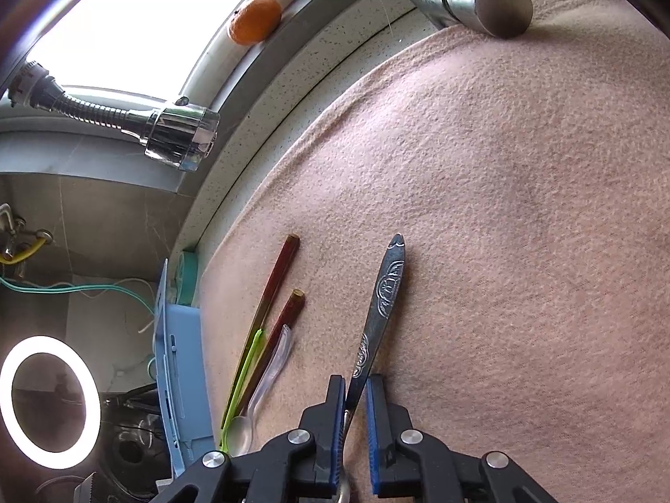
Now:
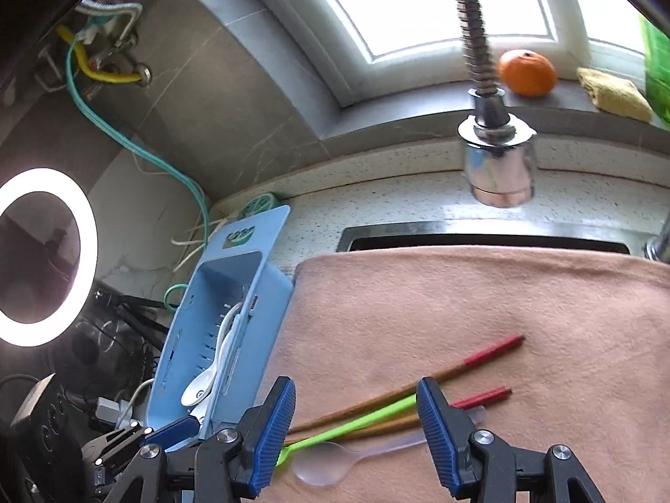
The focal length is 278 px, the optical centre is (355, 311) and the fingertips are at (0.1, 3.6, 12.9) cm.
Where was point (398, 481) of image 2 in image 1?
[274, 429]
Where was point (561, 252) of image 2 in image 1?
[305, 133]
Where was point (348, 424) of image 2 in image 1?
[234, 396]
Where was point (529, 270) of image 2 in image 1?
[290, 174]
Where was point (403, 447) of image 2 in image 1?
[262, 397]
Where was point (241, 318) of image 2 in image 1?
[167, 356]
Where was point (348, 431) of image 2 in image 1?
[237, 402]
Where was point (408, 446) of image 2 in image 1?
[263, 395]
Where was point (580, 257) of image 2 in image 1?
[322, 120]
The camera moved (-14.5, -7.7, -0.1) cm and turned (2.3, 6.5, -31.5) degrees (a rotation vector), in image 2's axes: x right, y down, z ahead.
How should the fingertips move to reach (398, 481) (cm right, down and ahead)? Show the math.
In image 1: (274, 429)
Lens distortion: too large to triangulate
Depth ≈ 16.9 cm
Right of the camera ≈ 3.1 cm
Down from the camera ≈ 12.1 cm
From the fingertips = (right, down, depth) − fingertips = (3.1, 12.1, 16.9) − (0.1, 3.6, 12.9) = (3.0, 8.5, 4.0) cm
Between the fingers? no
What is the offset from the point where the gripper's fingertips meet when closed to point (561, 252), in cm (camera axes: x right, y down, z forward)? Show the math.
In image 1: (305, 133)
Lens distortion: too large to triangulate
Depth ≈ 16.9 cm
Right of the camera ≈ 16.1 cm
Down from the camera ≈ -4.6 cm
From the fingertips = (right, down, depth) − fingertips = (16.1, -4.6, 16.9) − (0.1, 3.6, 12.9) = (16.0, -8.2, 4.0) cm
Between the fingers? no
